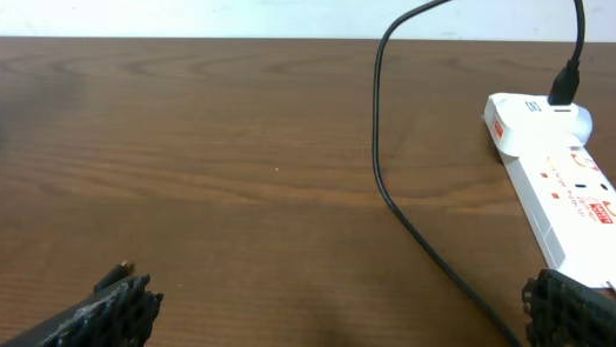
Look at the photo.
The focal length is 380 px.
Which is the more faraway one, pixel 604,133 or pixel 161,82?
pixel 161,82
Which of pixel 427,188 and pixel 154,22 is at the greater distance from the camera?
pixel 154,22
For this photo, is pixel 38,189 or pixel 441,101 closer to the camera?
pixel 38,189
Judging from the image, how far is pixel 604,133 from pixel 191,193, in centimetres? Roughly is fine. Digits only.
39
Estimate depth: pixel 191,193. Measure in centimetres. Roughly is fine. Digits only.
32
